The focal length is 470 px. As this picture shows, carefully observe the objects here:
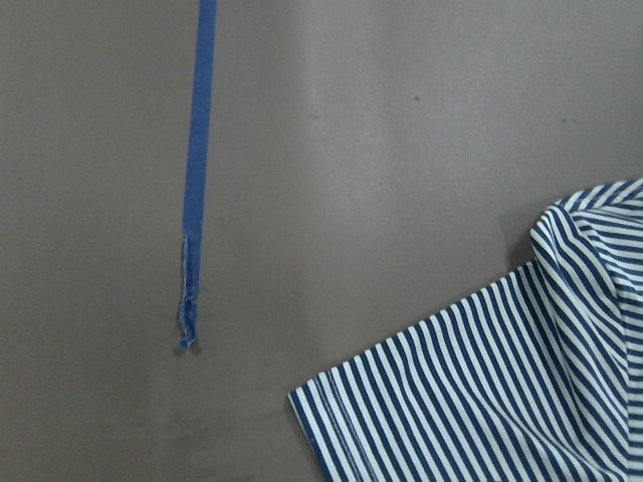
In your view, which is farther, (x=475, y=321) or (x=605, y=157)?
(x=605, y=157)

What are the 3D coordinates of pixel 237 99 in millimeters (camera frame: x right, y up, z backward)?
(-46, 79, -257)

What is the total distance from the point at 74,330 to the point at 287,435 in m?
0.110

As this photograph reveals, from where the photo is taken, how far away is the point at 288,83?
10.38 inches

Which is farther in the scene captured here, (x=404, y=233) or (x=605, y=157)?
(x=605, y=157)

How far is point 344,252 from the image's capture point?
24.2 cm

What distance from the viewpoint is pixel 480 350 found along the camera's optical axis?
9.37 inches

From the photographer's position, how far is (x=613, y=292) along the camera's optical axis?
0.810ft

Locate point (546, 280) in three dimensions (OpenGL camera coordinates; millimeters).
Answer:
(116, -19, -241)

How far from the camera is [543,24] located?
298 millimetres

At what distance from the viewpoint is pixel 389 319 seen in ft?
0.774

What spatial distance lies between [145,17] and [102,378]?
7.72 inches

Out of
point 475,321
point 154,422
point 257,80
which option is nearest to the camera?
point 154,422

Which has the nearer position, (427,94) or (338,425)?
(338,425)

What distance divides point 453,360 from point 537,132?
0.477 feet

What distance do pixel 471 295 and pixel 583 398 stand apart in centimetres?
7.3

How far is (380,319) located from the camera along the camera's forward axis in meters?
0.235

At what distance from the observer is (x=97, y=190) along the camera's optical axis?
235 mm

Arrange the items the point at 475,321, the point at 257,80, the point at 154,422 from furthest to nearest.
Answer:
1. the point at 257,80
2. the point at 475,321
3. the point at 154,422

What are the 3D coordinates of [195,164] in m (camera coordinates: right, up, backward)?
(-0.066, 0.042, -0.245)

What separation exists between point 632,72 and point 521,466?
0.250 m

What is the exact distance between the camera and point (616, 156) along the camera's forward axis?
27.9cm

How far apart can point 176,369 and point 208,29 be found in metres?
0.187
